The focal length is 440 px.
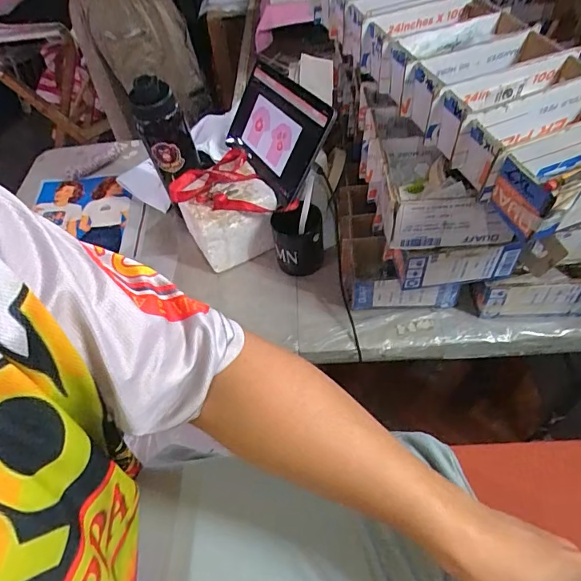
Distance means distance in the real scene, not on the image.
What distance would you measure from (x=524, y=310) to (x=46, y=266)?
2.063 feet

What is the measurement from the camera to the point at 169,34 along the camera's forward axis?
136.8cm

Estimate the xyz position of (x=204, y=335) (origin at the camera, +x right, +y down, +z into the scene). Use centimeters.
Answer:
(-5.7, 3.0, 29.4)

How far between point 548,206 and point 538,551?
0.280 m

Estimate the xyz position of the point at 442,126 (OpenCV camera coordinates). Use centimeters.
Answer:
(17.9, -19.5, 52.6)

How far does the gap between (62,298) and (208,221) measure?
47.4 centimetres

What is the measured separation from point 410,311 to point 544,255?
0.641 feet

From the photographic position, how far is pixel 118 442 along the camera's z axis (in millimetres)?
328

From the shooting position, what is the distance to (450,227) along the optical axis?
535mm

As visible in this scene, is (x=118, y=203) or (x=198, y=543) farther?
(x=118, y=203)

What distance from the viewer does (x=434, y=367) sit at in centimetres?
142.8

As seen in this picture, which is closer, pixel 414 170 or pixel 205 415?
pixel 205 415

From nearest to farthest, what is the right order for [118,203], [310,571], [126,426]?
1. [126,426]
2. [310,571]
3. [118,203]

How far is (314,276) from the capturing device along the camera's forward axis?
760 mm

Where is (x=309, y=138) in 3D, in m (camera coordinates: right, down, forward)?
(0.029, -0.239, 0.696)

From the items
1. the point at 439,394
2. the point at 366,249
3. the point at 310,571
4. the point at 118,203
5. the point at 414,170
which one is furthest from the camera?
the point at 439,394

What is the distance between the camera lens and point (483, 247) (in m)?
0.558

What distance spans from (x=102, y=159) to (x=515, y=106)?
33.90 inches

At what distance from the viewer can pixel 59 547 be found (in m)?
0.233

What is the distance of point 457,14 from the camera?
641 mm

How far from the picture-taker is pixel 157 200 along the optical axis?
904mm

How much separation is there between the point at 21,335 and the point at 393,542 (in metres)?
0.331

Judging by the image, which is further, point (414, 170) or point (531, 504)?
point (414, 170)
